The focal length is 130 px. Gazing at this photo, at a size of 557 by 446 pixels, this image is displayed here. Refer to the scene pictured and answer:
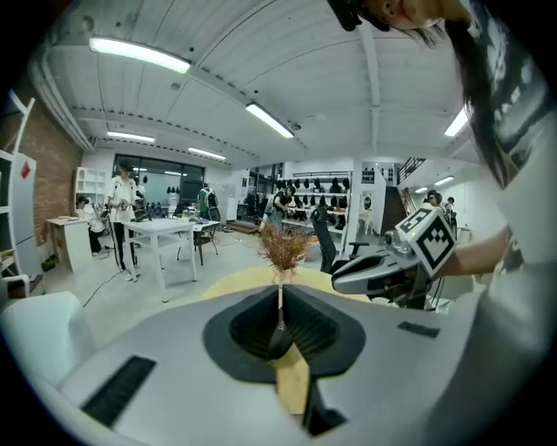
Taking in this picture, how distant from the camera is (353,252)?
1435 mm

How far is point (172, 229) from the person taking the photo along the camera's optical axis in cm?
112.3

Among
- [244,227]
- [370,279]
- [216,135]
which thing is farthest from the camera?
[244,227]

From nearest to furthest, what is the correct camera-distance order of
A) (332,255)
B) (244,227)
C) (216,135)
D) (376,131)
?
(332,255) < (376,131) < (216,135) < (244,227)

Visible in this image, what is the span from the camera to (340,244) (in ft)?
9.854

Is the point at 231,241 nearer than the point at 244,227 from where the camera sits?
Yes

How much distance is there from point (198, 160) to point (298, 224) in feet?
13.410

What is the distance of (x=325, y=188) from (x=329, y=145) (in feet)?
4.308

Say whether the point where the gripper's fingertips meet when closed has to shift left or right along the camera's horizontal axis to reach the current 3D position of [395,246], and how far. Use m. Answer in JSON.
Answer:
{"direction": "right", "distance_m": 0.170}

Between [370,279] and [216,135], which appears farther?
[216,135]

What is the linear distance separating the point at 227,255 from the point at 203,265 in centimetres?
58.3

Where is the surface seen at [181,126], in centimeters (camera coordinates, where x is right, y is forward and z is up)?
(-235.9, 232.0, 232.0)

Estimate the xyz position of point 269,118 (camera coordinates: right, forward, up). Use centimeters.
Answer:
(-15.2, 181.8, 171.2)

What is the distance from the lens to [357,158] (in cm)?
295.2

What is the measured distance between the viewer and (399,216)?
4191mm

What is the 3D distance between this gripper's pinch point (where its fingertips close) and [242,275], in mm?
495

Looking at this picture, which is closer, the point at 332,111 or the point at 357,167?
the point at 332,111

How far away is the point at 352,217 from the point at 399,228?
3333mm

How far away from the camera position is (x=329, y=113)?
1.968 m

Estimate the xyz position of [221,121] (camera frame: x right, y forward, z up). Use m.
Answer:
(-1.268, 2.351, 2.236)

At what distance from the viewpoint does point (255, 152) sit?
4.081 meters

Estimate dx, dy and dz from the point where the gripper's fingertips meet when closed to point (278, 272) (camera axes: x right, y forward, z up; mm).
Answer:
(-10, 369, -137)

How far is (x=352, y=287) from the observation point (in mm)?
167

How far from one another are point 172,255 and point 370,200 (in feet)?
21.276

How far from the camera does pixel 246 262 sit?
7.534ft

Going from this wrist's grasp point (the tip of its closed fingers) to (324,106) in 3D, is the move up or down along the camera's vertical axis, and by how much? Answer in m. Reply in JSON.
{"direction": "up", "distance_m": 2.104}

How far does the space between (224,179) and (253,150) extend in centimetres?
162.2
